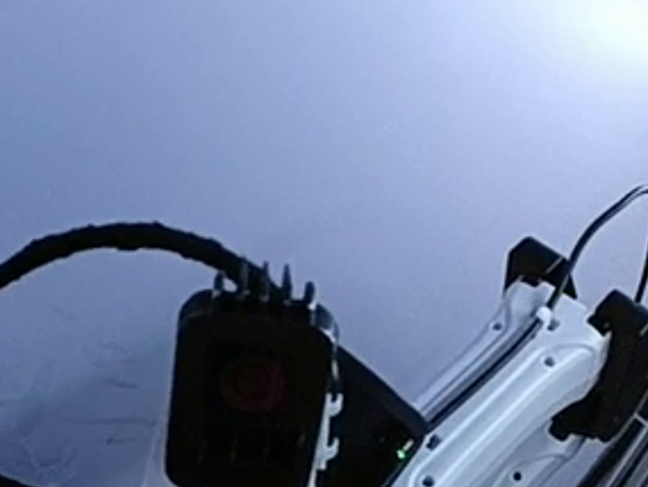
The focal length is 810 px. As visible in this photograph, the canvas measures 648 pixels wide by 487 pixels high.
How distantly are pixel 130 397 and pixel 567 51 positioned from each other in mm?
494

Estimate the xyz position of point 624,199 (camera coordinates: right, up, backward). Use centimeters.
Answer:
(28.2, 4.5, -72.0)

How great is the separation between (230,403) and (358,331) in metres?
0.53

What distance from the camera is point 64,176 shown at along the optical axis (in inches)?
25.12

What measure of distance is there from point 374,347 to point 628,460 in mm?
294

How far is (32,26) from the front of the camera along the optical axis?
24.06 inches

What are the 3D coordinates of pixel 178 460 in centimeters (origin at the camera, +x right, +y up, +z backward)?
(-3.3, -5.0, -17.8)

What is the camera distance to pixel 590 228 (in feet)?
2.35

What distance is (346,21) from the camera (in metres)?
0.65

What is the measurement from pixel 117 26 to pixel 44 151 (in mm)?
120

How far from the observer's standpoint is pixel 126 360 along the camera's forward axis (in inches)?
26.61

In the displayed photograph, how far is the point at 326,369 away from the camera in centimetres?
17.4

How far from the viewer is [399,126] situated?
2.214ft

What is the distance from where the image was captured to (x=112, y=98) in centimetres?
63.3

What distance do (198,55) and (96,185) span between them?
0.447ft

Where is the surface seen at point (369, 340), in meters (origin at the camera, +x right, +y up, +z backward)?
(0.041, -0.084, -0.706)

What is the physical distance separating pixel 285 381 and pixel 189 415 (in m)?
0.02

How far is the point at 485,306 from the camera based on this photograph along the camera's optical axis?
0.72m
